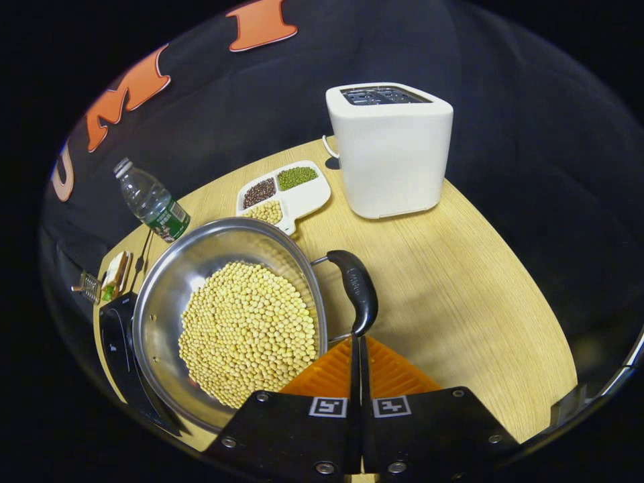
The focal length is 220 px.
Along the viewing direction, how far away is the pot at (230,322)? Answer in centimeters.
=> 21.6 centimeters
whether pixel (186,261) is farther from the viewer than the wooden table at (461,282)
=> yes
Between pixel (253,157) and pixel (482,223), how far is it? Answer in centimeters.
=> 56.9 centimeters
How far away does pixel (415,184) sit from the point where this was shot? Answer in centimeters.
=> 19.7 centimeters
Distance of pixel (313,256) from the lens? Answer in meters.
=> 0.247 meters
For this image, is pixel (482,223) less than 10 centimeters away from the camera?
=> no
